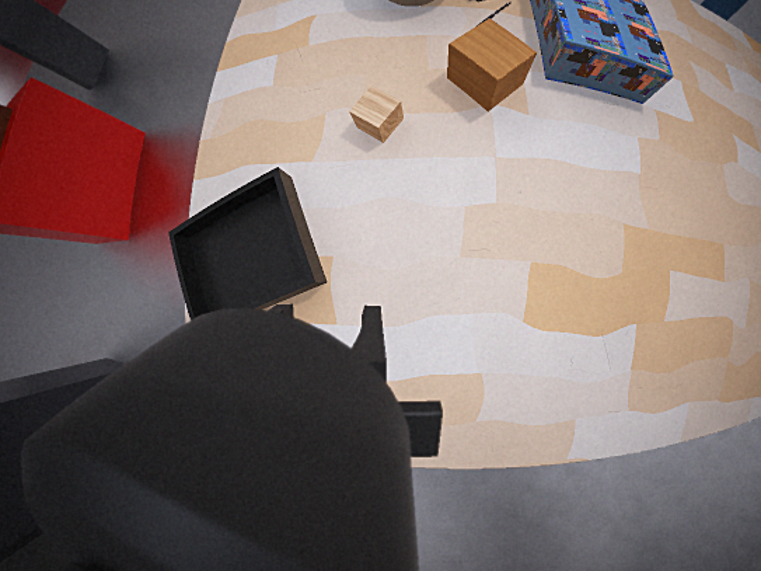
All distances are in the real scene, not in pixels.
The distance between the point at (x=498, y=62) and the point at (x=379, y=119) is 104 millimeters.
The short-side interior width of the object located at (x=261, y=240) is 88 millimeters.
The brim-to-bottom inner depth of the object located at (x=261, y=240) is 23 millimeters.
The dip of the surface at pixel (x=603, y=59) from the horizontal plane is 89°.
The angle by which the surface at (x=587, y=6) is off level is 0°.
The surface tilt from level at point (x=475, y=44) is 0°.
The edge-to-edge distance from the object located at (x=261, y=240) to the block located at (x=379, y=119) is 72 millimeters.
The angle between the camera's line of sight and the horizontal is 82°.
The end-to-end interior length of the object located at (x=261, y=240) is 115 millimeters.
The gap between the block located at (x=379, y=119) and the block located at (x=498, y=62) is 58 millimeters.
